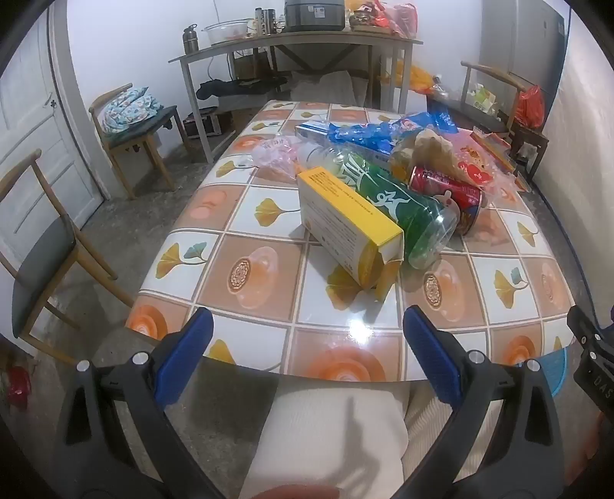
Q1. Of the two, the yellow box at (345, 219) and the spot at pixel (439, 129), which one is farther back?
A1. the spot at pixel (439, 129)

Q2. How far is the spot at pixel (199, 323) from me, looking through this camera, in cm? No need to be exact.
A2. about 9 cm

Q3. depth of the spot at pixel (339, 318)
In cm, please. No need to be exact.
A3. about 20 cm

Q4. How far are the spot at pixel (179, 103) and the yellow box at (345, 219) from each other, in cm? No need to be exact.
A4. about 187 cm

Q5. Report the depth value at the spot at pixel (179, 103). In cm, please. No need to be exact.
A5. about 135 cm

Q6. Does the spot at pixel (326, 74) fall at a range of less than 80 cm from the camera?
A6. no

